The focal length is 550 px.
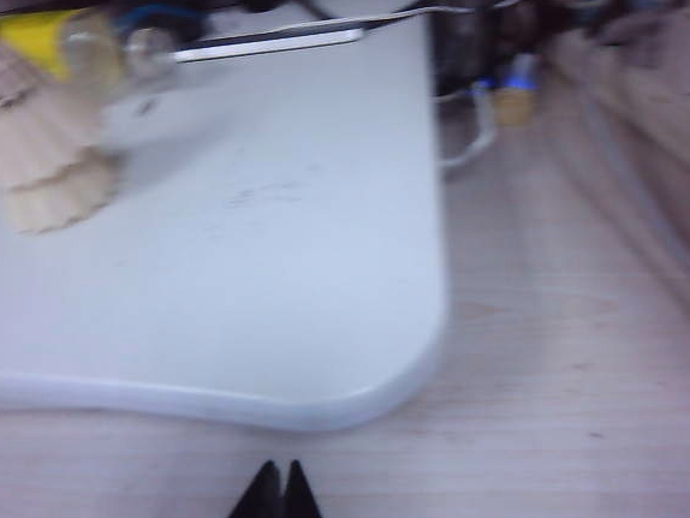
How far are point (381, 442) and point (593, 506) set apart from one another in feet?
0.265

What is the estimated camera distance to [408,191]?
258mm

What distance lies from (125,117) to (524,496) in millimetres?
332

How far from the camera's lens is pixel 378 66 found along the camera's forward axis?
36.8 cm

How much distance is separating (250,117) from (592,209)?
212 millimetres

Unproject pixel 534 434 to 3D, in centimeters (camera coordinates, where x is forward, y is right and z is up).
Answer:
(22.2, 7.6, -7.0)

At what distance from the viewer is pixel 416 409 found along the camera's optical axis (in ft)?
0.783

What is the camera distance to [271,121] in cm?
33.4

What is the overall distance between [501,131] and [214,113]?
0.201 m

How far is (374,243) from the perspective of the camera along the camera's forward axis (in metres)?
0.235

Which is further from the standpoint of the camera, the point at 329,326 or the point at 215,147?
the point at 215,147

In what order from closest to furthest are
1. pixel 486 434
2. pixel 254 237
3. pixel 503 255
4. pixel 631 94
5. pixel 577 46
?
pixel 486 434 < pixel 254 237 < pixel 503 255 < pixel 631 94 < pixel 577 46

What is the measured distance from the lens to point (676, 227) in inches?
11.55

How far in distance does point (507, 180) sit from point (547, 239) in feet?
0.198

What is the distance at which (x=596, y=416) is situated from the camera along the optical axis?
0.223 meters

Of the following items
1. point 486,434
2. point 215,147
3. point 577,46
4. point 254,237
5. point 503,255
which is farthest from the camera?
point 577,46

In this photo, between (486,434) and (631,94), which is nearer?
(486,434)

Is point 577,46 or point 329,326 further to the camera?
point 577,46

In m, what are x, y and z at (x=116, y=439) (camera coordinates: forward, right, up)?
(0.252, -0.105, -0.083)

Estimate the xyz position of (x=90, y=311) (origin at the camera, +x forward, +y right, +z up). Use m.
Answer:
(0.232, -0.108, -0.022)

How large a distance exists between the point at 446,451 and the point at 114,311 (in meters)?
0.149

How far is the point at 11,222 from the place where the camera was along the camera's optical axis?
0.292 metres

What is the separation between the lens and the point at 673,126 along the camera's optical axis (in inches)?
12.83
